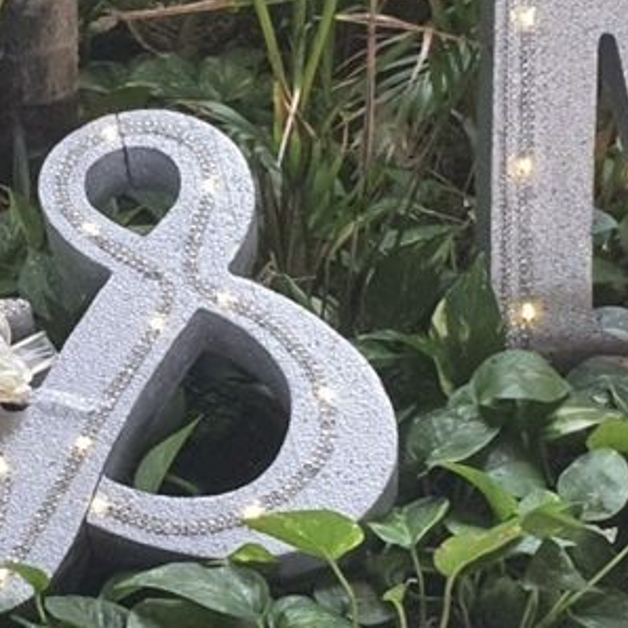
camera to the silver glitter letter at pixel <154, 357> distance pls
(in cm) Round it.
Roughly 264 centimetres.
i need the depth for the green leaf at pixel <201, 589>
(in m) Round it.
It's 2.46 metres away.
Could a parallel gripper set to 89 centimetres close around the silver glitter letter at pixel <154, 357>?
Yes.
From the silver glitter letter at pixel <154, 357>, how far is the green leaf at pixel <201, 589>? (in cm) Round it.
It's about 26 centimetres.
